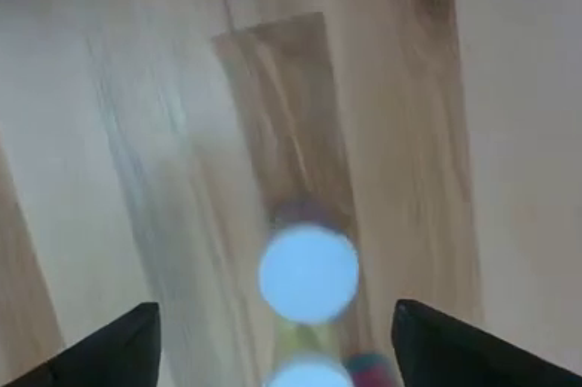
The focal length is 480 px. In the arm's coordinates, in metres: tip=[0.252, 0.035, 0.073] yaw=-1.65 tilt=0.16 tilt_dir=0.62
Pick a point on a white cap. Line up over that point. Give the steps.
White cap: at (308, 273)
Where the gripper would land: (278, 297)
Offset right in the image ≈ 0.008 m
Offset up in the image ≈ 0.007 m
Image right, in the arm's axes = (cos(yaw), sin(yaw)) = (cos(-1.65), sin(-1.65)) = (-0.079, -0.997)
Image up, in the arm's axes = (-sin(yaw), cos(yaw)) = (0.997, -0.079)
Move = offset right × image right + offset up × image up = 0.008 × (-0.079, -0.997) + 0.007 × (0.997, -0.079) = (0.006, -0.009) m
Target = tip + move = (0.252, 0.035) + (0.006, -0.009) = (0.258, 0.026) m
Distance to move = √(0.006² + (-0.009)²) = 0.011 m
Lined up to begin with (within 0.02 m)? 0.011 < 0.02, so yes
